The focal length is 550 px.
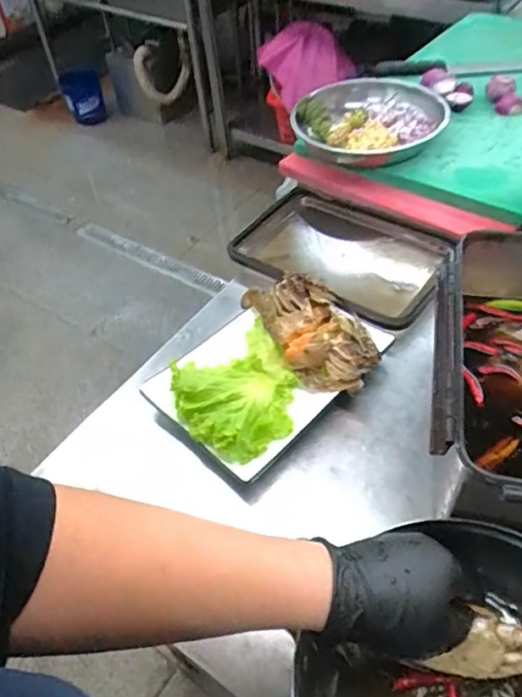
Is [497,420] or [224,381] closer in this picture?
[497,420]

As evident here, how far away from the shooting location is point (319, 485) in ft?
1.844

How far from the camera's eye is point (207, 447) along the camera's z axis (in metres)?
0.561

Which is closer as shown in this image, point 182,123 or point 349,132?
point 349,132

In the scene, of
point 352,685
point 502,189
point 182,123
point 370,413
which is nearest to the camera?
point 352,685

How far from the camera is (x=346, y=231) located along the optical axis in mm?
825

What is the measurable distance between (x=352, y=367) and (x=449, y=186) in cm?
36.6

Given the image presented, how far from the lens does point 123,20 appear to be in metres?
2.322

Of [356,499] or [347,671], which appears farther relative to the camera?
[356,499]

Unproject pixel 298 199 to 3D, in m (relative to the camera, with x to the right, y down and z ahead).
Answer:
(0.061, -0.239, 0.876)

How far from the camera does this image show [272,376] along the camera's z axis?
24.46 inches

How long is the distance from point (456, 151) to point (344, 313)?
37.1cm

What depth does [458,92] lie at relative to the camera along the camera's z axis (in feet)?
3.110

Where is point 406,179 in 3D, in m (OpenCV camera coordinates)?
(0.219, -0.254, 0.822)

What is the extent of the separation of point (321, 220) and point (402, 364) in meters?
0.290

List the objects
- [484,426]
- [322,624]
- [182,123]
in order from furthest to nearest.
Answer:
[182,123], [484,426], [322,624]

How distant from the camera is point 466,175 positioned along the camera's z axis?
810 millimetres

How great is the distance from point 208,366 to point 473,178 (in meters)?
0.492

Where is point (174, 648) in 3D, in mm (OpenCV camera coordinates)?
(-70, 243, 443)

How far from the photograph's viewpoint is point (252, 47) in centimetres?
233.4

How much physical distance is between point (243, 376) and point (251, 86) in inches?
89.41

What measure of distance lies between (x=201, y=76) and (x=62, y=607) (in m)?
2.414

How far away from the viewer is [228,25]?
2183 millimetres
